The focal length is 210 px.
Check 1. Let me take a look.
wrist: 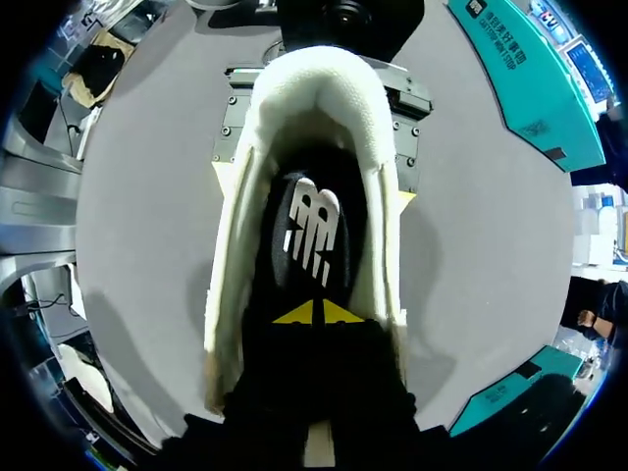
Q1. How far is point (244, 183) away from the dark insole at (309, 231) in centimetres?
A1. It comes to 5.5 cm.

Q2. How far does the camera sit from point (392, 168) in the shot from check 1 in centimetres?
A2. Point (392, 168) in the shot from check 1 sits about 6.4 cm away.

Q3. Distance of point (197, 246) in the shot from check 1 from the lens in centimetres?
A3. 15.6 cm from the camera.

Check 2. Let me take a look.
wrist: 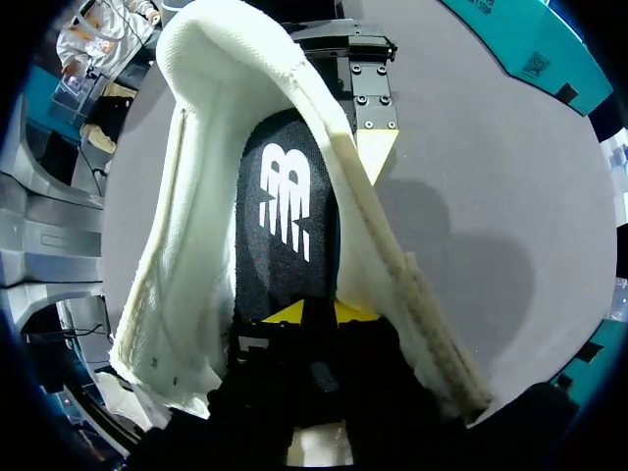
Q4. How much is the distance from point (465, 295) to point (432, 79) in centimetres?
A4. It comes to 18.7 cm.

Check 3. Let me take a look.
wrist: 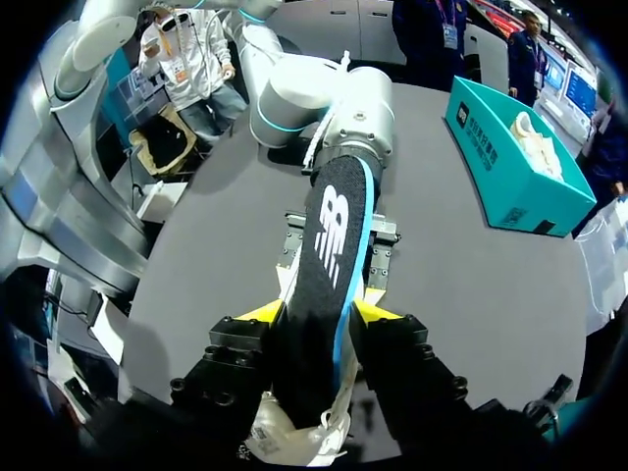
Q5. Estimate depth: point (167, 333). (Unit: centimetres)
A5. It's roughly 23.1 cm from the lens.

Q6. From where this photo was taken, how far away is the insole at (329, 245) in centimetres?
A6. I'd estimate 11.9 cm.

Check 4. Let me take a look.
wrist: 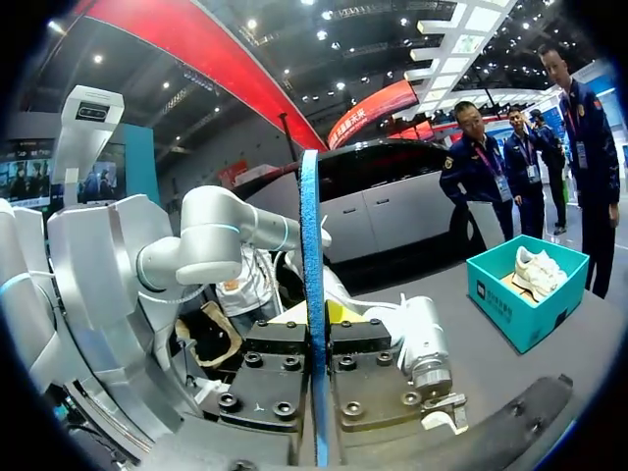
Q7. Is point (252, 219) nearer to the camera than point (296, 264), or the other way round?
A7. Should be point (252, 219).

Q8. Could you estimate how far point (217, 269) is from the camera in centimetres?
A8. That's 33.6 cm.

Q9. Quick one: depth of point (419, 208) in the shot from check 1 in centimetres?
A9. Maybe 16.5 cm.

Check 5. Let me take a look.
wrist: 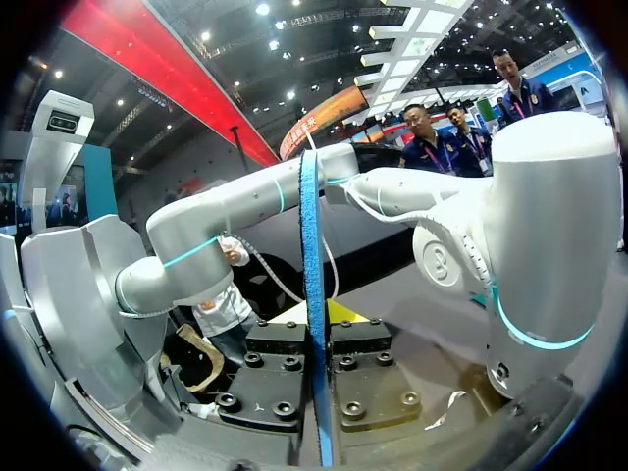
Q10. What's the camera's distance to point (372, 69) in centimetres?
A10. Looks like 519.8 cm.

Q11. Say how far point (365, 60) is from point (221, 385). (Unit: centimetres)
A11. I'd say 761.1 cm.

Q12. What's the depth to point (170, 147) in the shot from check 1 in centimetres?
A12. That's 15.6 cm.

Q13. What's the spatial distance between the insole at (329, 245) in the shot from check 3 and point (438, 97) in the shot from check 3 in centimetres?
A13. roughly 76.1 cm

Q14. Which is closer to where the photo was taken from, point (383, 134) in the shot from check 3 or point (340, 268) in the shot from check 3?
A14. Point (340, 268) in the shot from check 3 is in front.

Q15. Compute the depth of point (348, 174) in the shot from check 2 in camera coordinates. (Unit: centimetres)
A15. Depth: 7.0 cm.

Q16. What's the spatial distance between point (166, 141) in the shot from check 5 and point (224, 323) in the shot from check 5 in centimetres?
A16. The distance is about 657.2 cm.

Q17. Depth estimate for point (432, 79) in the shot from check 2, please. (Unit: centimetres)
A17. Looks like 13.6 cm.

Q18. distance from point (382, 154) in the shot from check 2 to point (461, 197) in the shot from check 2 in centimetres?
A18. The distance is about 8.3 cm.

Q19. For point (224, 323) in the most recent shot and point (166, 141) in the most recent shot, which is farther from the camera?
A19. It would be point (166, 141) in the most recent shot.

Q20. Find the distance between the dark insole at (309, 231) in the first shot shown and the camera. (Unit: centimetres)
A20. Maybe 11.9 cm.

